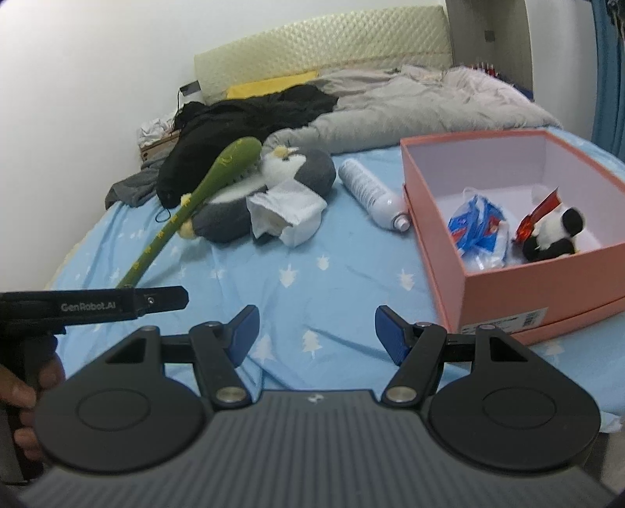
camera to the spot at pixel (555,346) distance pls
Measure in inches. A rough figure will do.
Maybe 8 inches.

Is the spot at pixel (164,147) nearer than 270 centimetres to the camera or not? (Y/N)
Y

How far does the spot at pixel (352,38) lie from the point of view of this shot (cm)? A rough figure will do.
I'd estimate 157 centimetres.

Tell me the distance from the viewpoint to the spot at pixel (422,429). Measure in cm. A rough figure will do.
4 centimetres.

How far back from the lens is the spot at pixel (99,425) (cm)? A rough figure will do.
Looks like 4 centimetres.

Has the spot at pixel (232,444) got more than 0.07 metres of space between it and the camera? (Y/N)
N

